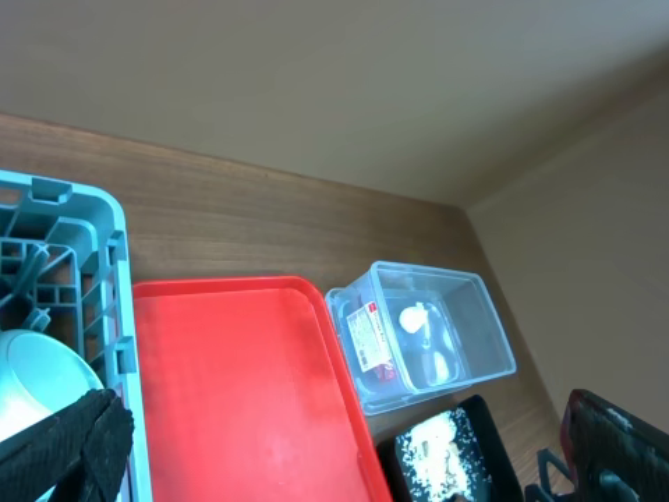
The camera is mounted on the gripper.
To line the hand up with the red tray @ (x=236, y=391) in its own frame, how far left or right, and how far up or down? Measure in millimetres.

120 millimetres to the left and 282 millimetres down

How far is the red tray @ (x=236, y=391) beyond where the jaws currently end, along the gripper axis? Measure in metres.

Approx. 0.308 metres

